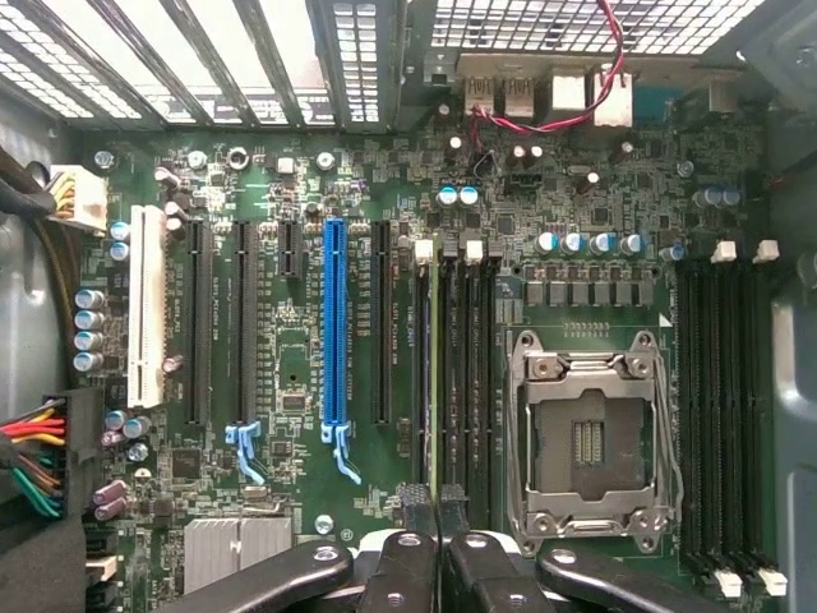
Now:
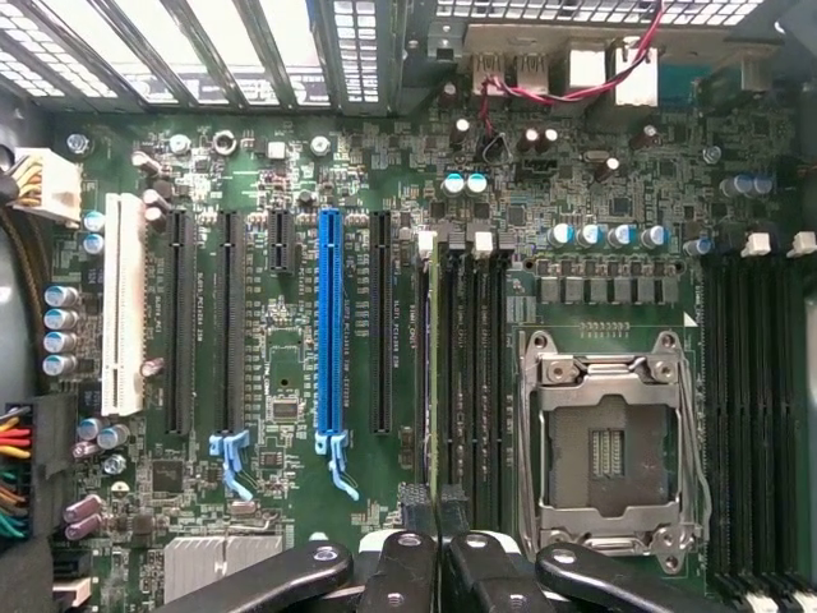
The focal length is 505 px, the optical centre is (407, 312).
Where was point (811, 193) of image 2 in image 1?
[775, 204]
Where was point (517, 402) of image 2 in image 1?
[506, 396]
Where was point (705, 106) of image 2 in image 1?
[678, 124]
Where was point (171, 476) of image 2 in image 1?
[190, 464]
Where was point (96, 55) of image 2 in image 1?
[126, 83]
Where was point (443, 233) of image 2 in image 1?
[438, 241]
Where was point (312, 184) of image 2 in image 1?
[318, 196]
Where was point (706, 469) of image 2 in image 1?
[679, 457]
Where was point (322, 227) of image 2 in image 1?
[327, 236]
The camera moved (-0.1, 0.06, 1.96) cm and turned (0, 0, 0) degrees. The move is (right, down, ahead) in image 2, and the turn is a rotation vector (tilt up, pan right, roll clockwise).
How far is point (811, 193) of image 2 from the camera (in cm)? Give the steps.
In image 1: (775, 204)
Lens distortion: small
With the camera's turn undone = (775, 204) rotated by (0, 0, 0) degrees = (775, 204)
Shift in x = 775 − 811 = -36 px
Pixels from centre = 775 − 407 = 368 px
Depth = (focal length × move right − pixels from centre × move ahead) ÷ shift = (505 × (-0.1) − 368 × 1.96) ÷ (-36) = (-50.5 − 721.28) ÷ (-36) = -771.78 ÷ (-36) = 21.4 cm
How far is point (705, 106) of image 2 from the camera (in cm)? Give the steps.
In image 1: (678, 124)
Lens distortion: small
With the camera's turn undone = (678, 124) rotated by (0, 0, 0) degrees = (678, 124)
Shift in x = 678 − 705 = -27 px
Pixels from centre = 678 − 407 = 271 px
Depth = (focal length × move right − pixels from centre × move ahead) ÷ shift = (505 × (-0.1) − 271 × 1.96) ÷ (-27) = (-50.5 − 531.16) ÷ (-27) = -581.66 ÷ (-27) = 21.5 cm
